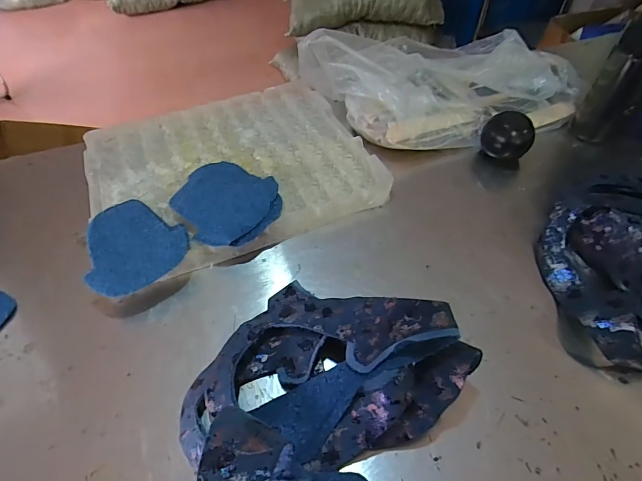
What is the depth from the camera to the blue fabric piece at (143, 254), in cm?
50.5
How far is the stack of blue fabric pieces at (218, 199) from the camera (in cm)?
55.9
